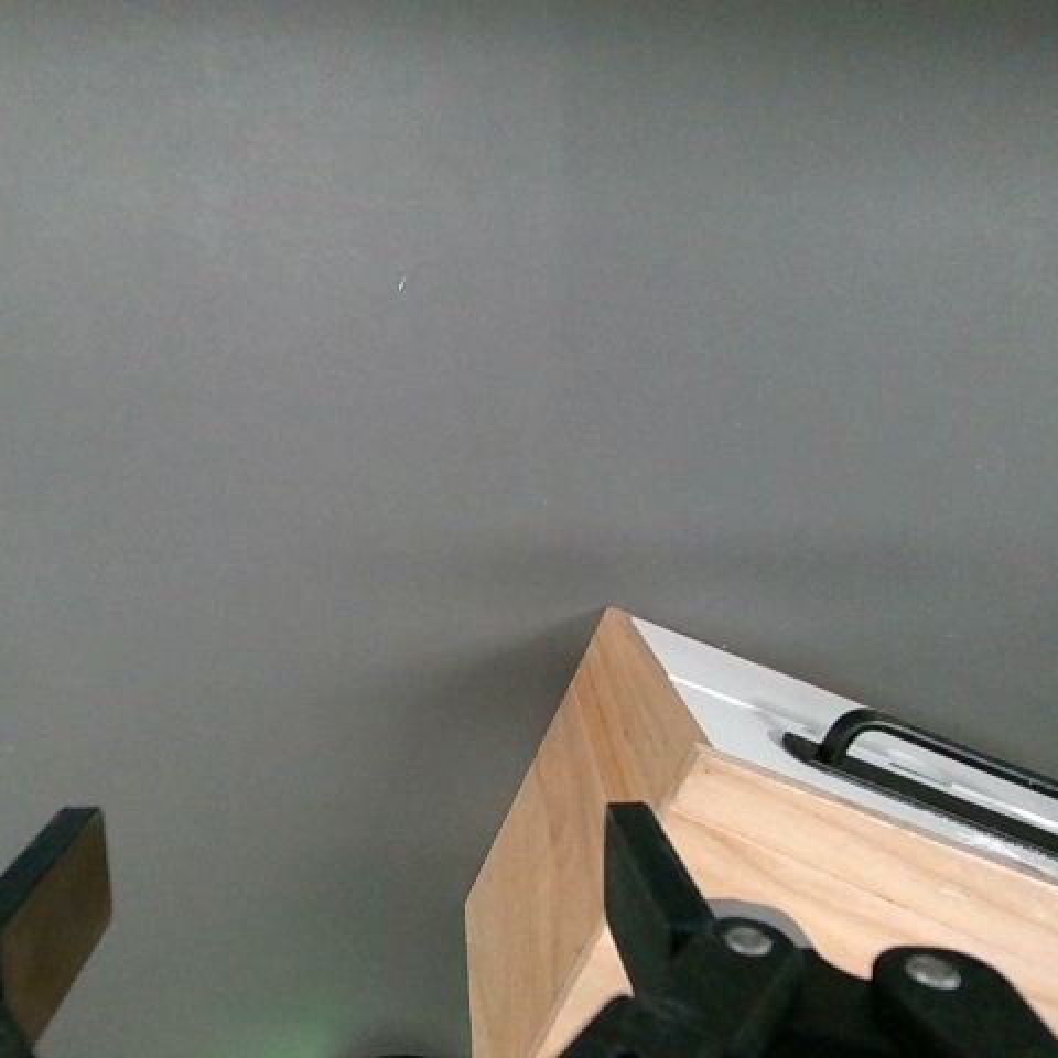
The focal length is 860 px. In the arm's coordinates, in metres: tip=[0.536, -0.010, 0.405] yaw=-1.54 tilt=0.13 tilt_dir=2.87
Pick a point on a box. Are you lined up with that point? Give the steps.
Box: pixel (585, 880)
Where the gripper would land: (419, 502)
Offset right in the image ≈ 0.087 m
Offset up in the image ≈ -0.172 m
Image right, in the arm's axes = (cos(yaw), sin(yaw)) = (cos(-1.54), sin(-1.54)) = (0.031, -1.000)
Image up, in the arm's axes = (-sin(yaw), cos(yaw)) = (1.000, 0.031)
Move = offset right × image right + offset up × image up = 0.087 × (0.031, -1.000) + (-0.172) × (1.000, 0.031) = (-0.169, -0.092) m
Target = tip + move = (0.536, -0.010) + (-0.169, -0.092) = (0.367, -0.102) m
Distance to move = √((-0.169)² + (-0.092)²) = 0.192 m
Lined up (within 0.02 m)? 0.192 ≥ 0.02, so no
